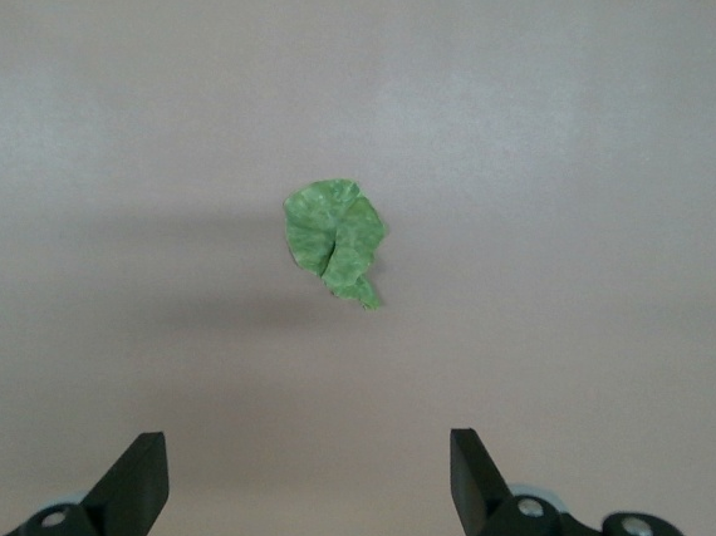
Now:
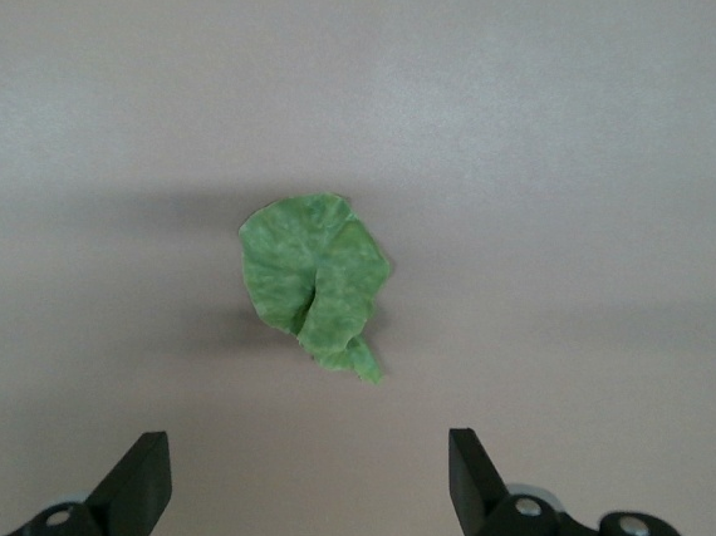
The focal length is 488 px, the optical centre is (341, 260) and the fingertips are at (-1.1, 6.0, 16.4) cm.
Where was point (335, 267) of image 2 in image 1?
[349, 227]
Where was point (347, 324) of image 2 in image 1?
[356, 266]
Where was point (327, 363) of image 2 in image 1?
[342, 294]
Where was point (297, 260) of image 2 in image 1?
[323, 223]
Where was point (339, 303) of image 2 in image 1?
[351, 251]
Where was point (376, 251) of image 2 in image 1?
[377, 218]
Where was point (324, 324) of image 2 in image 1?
[341, 266]
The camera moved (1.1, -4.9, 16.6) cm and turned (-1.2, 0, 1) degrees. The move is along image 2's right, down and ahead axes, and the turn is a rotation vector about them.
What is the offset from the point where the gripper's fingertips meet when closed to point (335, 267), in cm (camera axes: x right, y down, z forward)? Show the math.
Match in image 1: (349, 227)
Lens distortion: small
Without the rotation = (349, 227) rotated by (1.2, 0, -1) degrees = (348, 217)
Shift in y = 217 − 267 = -50 px
Pixels from centre = 217 − 260 = -43 px
Depth = (focal length × move down − pixels from centre × move ahead) ÷ shift = (488 × (-4.9) − (-43) × 16.6) ÷ (-50) = (-2391.2 − (-713.8)) ÷ (-50) = -1677.4 ÷ (-50) = 33.5 cm
Right of the camera = (x − centre x) × depth ÷ focal length = (335 − 341) × 33.5 ÷ 488 = -0.4 cm
Down from the camera = (y − centre y) × depth ÷ focal length = (267 − 260) × 33.5 ÷ 488 = 0.5 cm
From the fingertips = (right, down, depth) − fingertips = (-0.4, 0.5, 33.5) − (-1.1, 6.0, 16.4) = (0.7, -5.5, 17.1) cm
Would closing now pinch that exact spot? no
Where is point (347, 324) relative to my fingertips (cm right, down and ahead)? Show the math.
Match in image 1: (356, 266)
Lens distortion: small
Without the rotation = (356, 266) rotated by (1.2, 0, -1) degrees = (356, 256)
Shift in y = 256 − 324 = -68 px
Pixels from centre = 256 − 260 = -4 px
Depth = (focal length × move down − pixels from centre × move ahead) ÷ shift = (488 × (-4.9) − (-4) × 16.6) ÷ (-68) = (-2391.2 − (-66.4)) ÷ (-68) = -2324.8 ÷ (-68) = 34.2 cm
Right of the camera = (x − centre x) × depth ÷ focal length = (347 − 341) × 34.2 ÷ 488 = 0.4 cm
Down from the camera = (y − centre y) × depth ÷ focal length = (324 − 260) × 34.2 ÷ 488 = 4.5 cm
From the fingertips = (right, down, depth) − fingertips = (0.4, 4.5, 34.2) − (-1.1, 6.0, 16.4) = (1.5, -1.5, 17.8) cm
Would closing now pinch that exact spot? no
